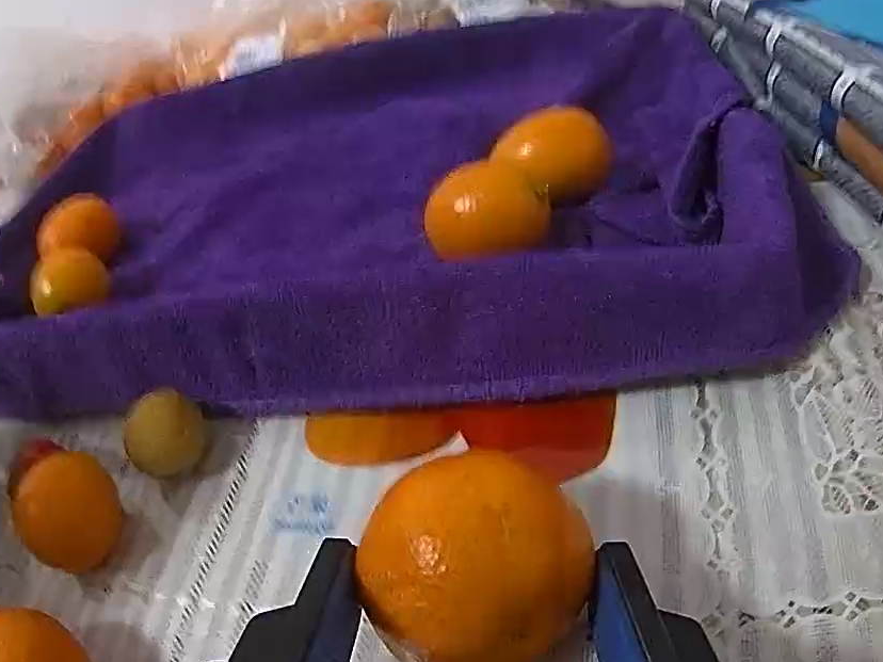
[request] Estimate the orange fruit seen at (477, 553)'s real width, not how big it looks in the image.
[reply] Looks like 0.038 m.
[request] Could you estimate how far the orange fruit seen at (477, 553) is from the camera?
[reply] Depth: 0.096 m.
